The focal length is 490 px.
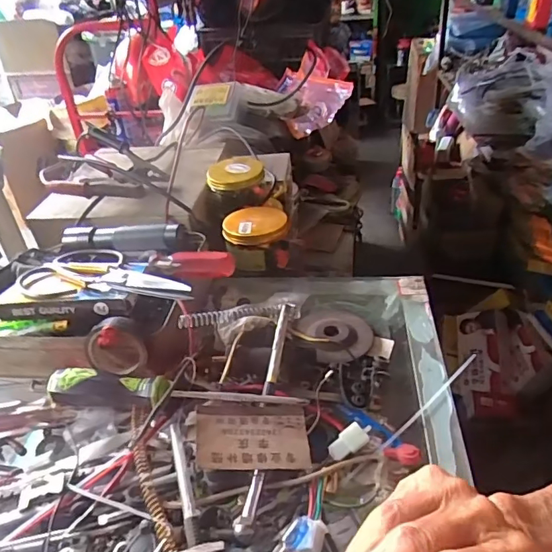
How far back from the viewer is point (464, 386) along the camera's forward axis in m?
1.340

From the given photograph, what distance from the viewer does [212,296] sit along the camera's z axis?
0.601m

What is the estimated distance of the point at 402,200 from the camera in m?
2.794

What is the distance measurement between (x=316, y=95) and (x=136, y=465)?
39.33 inches

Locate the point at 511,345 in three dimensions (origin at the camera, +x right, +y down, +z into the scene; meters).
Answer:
(0.644, 0.191, 1.338)

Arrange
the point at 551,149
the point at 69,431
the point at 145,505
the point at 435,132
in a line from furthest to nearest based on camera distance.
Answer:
1. the point at 435,132
2. the point at 551,149
3. the point at 69,431
4. the point at 145,505

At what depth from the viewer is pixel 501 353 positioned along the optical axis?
4.330 ft

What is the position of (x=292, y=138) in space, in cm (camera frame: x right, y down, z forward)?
(3.6, -30.8, 109.6)

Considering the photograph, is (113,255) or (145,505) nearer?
(145,505)

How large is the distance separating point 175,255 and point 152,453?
207 mm

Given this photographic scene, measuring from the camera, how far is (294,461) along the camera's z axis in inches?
14.95

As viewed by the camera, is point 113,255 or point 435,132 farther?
point 435,132

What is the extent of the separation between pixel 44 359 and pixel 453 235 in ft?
5.504

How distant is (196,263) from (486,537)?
1.184 feet

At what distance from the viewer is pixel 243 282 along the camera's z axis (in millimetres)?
615

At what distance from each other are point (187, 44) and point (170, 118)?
1.188m

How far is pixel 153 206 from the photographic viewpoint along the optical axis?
0.658 metres

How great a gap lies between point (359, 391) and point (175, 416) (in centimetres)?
16.2

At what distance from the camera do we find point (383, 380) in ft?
1.502

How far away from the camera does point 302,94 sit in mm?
1174

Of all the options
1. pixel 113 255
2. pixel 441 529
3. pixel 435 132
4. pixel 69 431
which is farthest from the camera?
pixel 435 132

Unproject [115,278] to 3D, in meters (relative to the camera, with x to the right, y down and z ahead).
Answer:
(-0.162, 0.002, 0.494)

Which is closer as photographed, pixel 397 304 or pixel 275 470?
pixel 275 470
